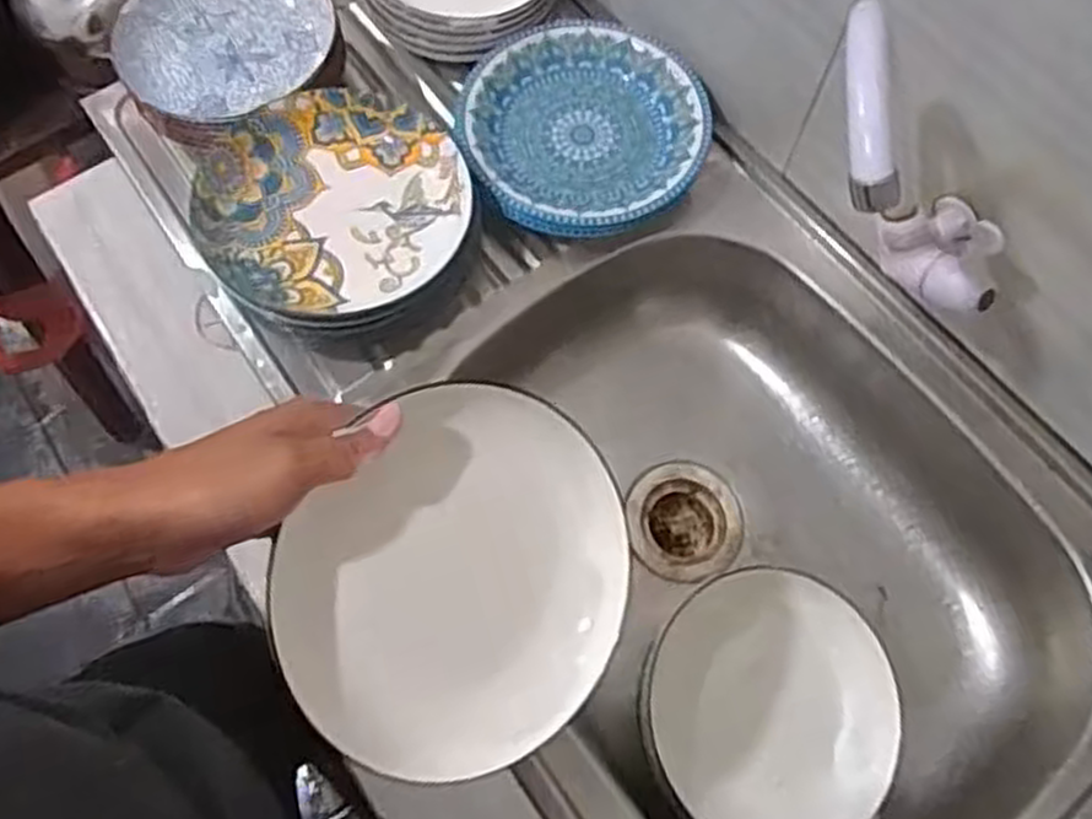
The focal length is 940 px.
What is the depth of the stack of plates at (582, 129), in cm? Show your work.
Edge pixels: (452, 126), (713, 126)
Actual size ≈ 24.3 cm
Size in pixels = 713 − 452 = 261 px
Distance = focal length × actual size / size in pixels = 940 × 24.3 / 261 = 87.5 cm
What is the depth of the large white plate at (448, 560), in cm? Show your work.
Edge pixels: (448, 382), (448, 784)
Actual size ≈ 21.0 cm
Size in pixels = 784 − 382 = 402 px
Distance = focal length × actual size / size in pixels = 940 × 21.0 / 402 = 49.1 cm
